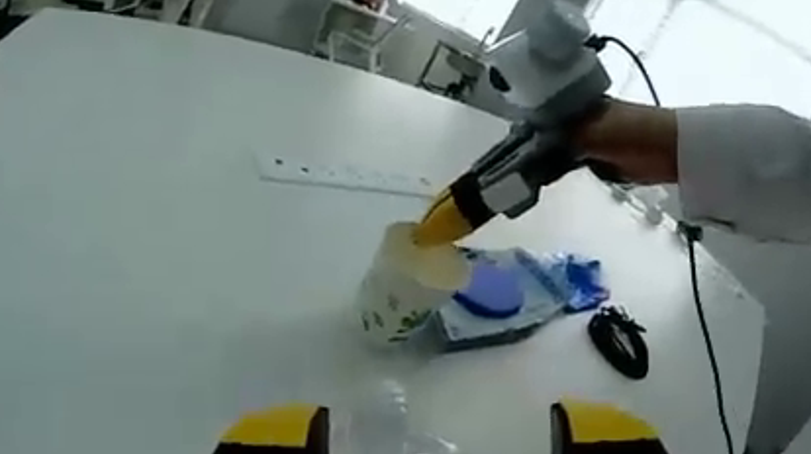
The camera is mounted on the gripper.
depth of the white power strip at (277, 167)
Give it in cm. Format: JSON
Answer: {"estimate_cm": 44.4}
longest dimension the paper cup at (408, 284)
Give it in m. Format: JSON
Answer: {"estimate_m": 0.081}
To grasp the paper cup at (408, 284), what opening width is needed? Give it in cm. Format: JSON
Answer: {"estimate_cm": 5.6}
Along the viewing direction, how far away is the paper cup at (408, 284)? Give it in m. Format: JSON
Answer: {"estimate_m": 0.269}
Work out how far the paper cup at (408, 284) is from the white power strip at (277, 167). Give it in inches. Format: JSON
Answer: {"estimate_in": 10.4}
